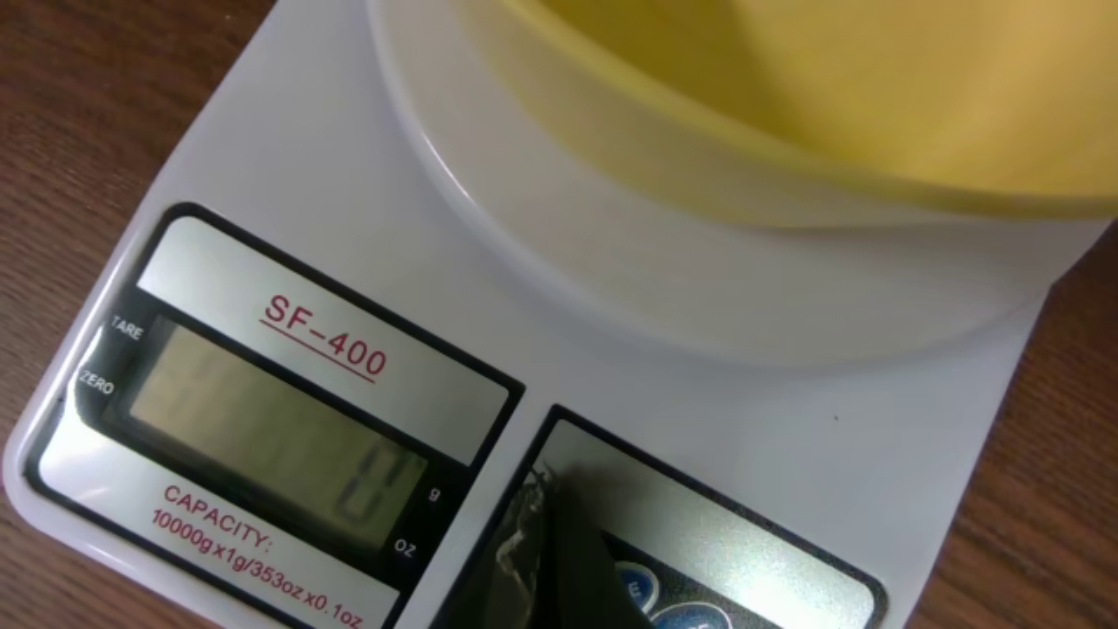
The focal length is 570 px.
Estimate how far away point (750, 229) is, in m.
0.086
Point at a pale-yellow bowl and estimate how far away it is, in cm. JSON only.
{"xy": [786, 112], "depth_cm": 8.8}
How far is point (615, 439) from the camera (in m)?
0.098
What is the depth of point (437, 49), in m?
0.087
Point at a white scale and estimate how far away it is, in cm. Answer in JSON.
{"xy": [317, 381], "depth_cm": 9.7}
